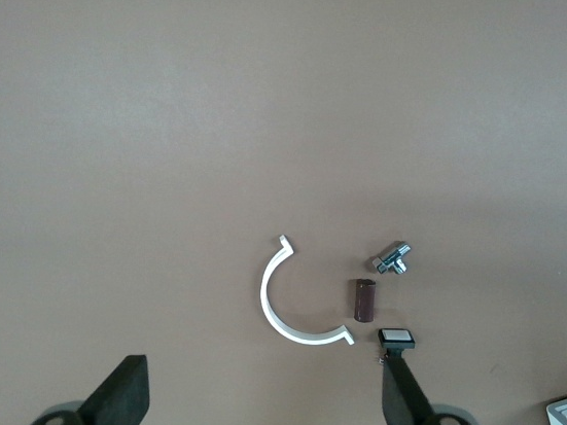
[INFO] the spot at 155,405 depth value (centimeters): 65.0
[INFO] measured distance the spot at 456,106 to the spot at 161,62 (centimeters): 42.5
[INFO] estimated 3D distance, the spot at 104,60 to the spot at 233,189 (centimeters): 25.5
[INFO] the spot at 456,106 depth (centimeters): 57.3
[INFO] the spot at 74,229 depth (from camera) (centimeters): 60.8
